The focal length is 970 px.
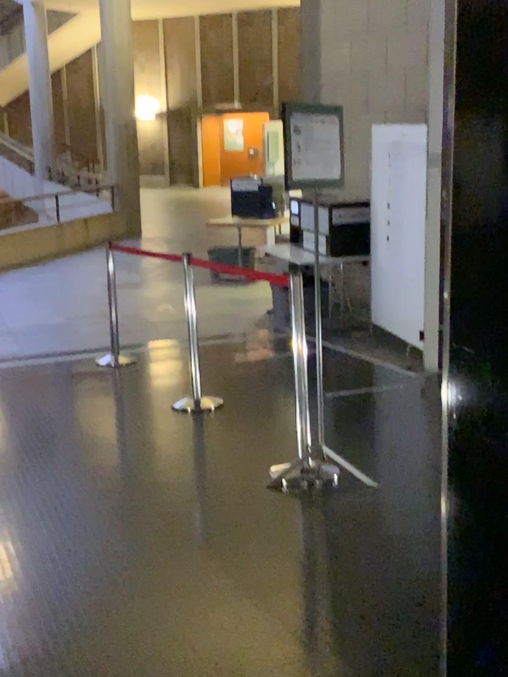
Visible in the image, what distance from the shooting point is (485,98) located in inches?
77.5

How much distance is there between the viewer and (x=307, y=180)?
15.1ft

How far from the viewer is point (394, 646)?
9.83ft

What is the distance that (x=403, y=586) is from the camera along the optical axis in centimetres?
341

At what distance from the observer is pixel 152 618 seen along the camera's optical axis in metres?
3.24

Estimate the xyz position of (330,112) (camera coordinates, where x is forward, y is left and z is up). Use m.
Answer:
(4.55, -0.36, 1.07)

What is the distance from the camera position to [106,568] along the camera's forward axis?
11.8ft

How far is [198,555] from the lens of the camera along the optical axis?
3797 mm

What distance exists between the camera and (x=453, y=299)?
2.20 metres

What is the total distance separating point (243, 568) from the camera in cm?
366

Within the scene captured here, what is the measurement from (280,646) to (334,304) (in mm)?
2012

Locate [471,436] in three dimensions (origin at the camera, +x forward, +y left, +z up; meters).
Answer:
(2.17, -0.49, -0.22)

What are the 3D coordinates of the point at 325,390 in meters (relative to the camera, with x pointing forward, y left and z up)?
(4.70, -0.35, -0.25)
